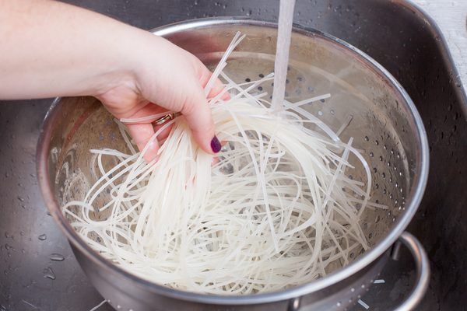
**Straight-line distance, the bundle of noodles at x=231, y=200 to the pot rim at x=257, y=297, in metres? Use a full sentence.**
A string stretched from the bundle of noodles at x=231, y=200 to the pot rim at x=257, y=297 would measure 0.207 m.

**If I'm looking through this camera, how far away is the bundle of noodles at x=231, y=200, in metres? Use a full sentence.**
The bundle of noodles at x=231, y=200 appears at a camera distance of 0.742 m.

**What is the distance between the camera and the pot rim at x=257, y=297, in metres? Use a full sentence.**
Measured from the camera, the pot rim at x=257, y=297 is 0.542 m away.

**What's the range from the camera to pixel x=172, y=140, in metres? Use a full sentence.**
Pixel x=172, y=140 sits 0.723 m from the camera.

